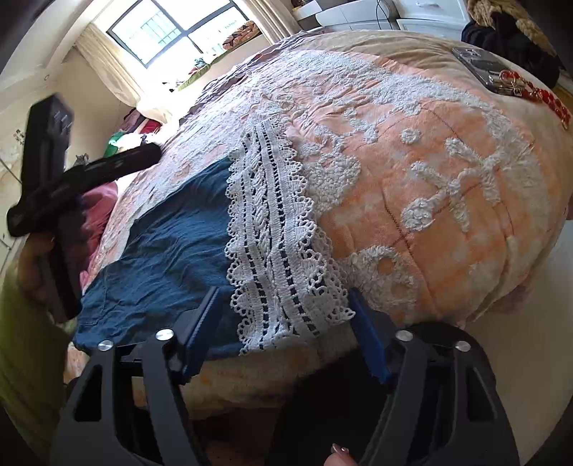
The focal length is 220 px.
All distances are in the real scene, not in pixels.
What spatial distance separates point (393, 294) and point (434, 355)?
0.154 feet

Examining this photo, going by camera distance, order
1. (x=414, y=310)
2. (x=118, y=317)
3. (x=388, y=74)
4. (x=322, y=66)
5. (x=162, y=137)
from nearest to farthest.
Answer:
(x=414, y=310)
(x=388, y=74)
(x=118, y=317)
(x=322, y=66)
(x=162, y=137)

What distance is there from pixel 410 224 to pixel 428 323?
57 millimetres

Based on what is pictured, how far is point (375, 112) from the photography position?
163 mm

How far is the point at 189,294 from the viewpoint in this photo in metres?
0.149

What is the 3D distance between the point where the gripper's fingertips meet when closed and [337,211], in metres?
0.060

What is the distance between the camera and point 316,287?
0.099m

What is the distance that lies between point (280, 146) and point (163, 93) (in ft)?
9.413

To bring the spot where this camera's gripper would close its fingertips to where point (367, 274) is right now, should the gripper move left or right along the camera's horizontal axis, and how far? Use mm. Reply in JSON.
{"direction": "right", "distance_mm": 44}

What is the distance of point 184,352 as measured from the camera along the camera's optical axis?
66mm

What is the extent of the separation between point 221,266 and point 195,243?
1.70 inches

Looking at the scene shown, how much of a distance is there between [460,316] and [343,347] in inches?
2.88

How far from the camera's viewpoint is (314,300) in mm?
98

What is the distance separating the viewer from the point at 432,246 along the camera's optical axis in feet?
0.327

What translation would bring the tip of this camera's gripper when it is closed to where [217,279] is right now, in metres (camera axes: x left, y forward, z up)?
(0.047, 0.012, 0.007)

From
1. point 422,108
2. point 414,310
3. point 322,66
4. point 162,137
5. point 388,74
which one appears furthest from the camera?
point 162,137

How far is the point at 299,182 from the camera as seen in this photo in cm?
13.4

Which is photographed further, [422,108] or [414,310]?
[422,108]

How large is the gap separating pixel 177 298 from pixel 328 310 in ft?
0.402

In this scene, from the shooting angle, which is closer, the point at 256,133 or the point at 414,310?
the point at 414,310

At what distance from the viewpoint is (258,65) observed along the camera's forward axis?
693mm

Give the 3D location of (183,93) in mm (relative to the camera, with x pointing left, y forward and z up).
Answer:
(1325, 2217, 1866)

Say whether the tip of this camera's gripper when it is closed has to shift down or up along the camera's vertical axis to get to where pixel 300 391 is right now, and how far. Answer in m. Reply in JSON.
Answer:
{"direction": "down", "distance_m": 0.067}

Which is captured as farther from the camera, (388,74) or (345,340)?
(388,74)

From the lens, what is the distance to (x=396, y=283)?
105mm

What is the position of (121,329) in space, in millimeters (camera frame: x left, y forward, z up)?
(194, 191, -111)

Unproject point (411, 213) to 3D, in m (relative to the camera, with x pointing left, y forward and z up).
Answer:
(-0.072, 0.110, 0.013)
